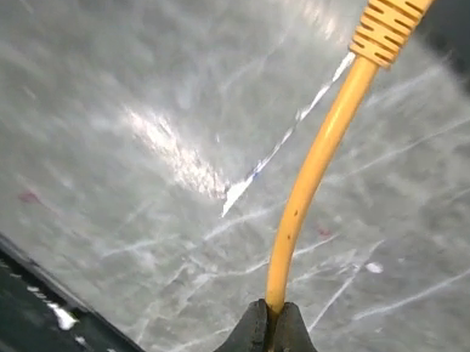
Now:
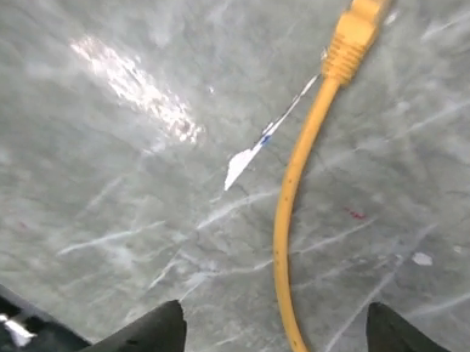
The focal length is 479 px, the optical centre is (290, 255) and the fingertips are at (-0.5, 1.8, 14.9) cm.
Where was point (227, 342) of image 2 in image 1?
[224, 332]
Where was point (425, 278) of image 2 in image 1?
[377, 283]
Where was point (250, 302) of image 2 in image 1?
[242, 299]
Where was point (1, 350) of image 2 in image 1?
[49, 331]
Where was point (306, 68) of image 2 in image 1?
[284, 125]
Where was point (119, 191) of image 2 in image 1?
[149, 210]
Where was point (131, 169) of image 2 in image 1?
[159, 194]
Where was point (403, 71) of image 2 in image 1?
[354, 127]
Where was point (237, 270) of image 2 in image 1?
[232, 272]
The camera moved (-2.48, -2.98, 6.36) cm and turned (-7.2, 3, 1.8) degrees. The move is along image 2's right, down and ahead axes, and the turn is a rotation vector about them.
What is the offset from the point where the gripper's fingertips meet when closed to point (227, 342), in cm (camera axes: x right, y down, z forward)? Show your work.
Same point in image 1: (224, 332)
Lens distortion: small
Corrected for the turn = (224, 332) rotated by (7.2, -3, -1.8) degrees = (201, 274)
Parallax in y = 274 - 342 = -68 px
Pixels from centre = 274 - 255 = 19 px
Depth = (focal length · move down - pixels from centre · move ahead) / parallax = (479 · (-2.98) - 19 · 6.36) / (-68) = (-1427.42 - 120.84) / (-68) = -1548.26 / (-68) = 22.8 cm
Right of the camera = (x - centre x) · depth / focal length = (227 - 290) · 22.8 / 479 = -3.0 cm
Down from the camera = (y - centre y) · depth / focal length = (342 - 255) · 22.8 / 479 = 4.1 cm
Offset = (right, down, depth) - fingertips = (-3.0, 4.1, 22.8) - (-0.5, 1.8, 14.9) = (-2.5, 2.3, 7.9) cm
If I closed now, would that point be between the fingertips? no
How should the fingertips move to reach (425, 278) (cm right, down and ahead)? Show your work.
Same point in image 1: (377, 283)
Lens distortion: small
Corrected for the turn = (377, 283) rotated by (7.2, -3, -1.8) degrees = (351, 220)
Parallax in x = 351 - 425 = -74 px
Pixels from centre = 351 - 290 = 61 px
Depth = (focal length · move right - pixels from centre · move ahead) / parallax = (479 · (-2.48) - 61 · 6.36) / (-74) = (-1187.92 - 387.96) / (-74) = -1575.88 / (-74) = 21.3 cm
Right of the camera = (x - centre x) · depth / focal length = (425 - 290) · 21.3 / 479 = 6.0 cm
Down from the camera = (y - centre y) · depth / focal length = (278 - 255) · 21.3 / 479 = 1.0 cm
Offset = (right, down, depth) - fingertips = (6.0, 1.0, 21.3) - (-0.5, 1.8, 14.9) = (6.5, -0.8, 6.4) cm
If I closed now, would that point be between the fingertips? no
